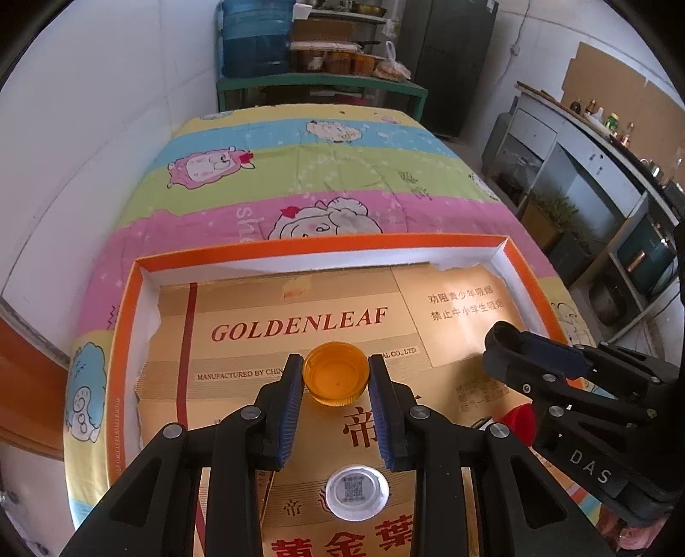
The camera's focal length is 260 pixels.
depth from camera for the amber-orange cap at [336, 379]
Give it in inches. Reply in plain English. Measured from the camera, the amber-orange cap at [336, 379] is 4.5 inches away.
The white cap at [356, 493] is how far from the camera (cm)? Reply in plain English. From the viewpoint of this photo, the white cap at [356, 493] is 10.6 centimeters away.
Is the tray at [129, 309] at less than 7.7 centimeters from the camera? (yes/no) no
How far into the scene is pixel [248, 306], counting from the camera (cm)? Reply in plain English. The camera is separated from pixel [248, 306] by 16.5 centimeters.
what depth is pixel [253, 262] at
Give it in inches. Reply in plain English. The estimated depth of pixel [253, 262] from the camera is 6.7 inches.
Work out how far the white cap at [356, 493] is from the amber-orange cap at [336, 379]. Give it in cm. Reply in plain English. Between the white cap at [356, 493] and the amber-orange cap at [336, 379], the distance is 6.4 centimeters.
